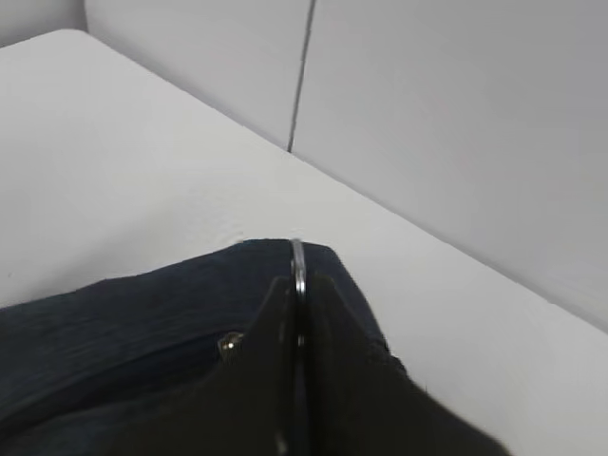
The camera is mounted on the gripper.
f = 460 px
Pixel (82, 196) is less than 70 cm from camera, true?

yep

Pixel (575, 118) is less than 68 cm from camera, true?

yep

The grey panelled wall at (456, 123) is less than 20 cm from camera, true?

nope

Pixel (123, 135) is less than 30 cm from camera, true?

nope

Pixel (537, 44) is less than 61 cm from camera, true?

yep

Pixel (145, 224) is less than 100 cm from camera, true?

yep

